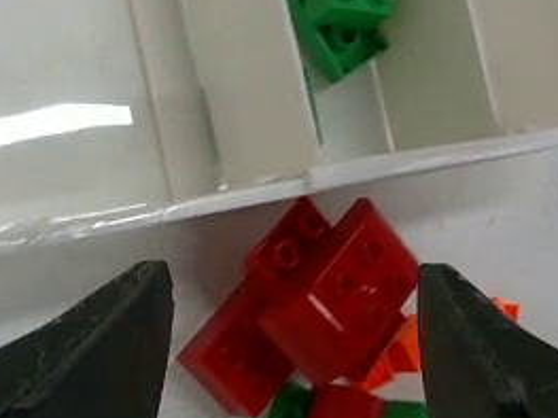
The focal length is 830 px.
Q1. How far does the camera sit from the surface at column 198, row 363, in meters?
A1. approx. 0.289 meters

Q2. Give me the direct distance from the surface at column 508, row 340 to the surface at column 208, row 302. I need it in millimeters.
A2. approx. 215 millimeters

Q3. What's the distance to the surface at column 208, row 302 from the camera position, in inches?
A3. approx. 12.2 inches

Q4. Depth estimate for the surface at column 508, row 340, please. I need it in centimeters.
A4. approx. 10.3 centimeters

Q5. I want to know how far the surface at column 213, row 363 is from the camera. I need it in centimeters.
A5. approx. 28.7 centimeters

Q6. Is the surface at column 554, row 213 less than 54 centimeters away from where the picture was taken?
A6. yes

